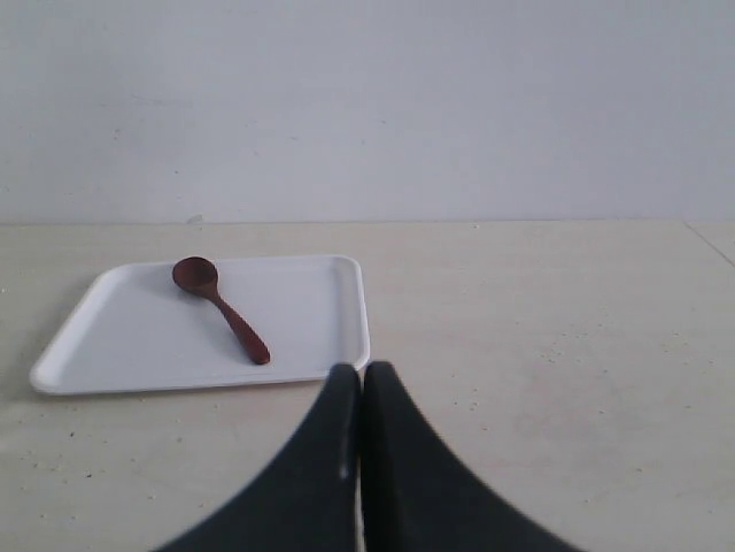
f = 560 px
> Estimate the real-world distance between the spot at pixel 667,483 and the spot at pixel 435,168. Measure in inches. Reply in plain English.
Best guess: 16 inches.
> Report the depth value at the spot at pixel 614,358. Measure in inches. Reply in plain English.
Estimated at 18 inches.
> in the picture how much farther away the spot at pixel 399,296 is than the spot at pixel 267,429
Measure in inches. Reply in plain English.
By about 6 inches.
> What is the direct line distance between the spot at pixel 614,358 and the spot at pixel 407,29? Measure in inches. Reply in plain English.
I get 15 inches.
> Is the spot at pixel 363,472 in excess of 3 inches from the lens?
Yes.
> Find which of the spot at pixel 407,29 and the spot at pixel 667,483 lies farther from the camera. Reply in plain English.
The spot at pixel 407,29 is deeper.
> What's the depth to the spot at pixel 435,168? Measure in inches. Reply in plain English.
The spot at pixel 435,168 sits about 26 inches away.
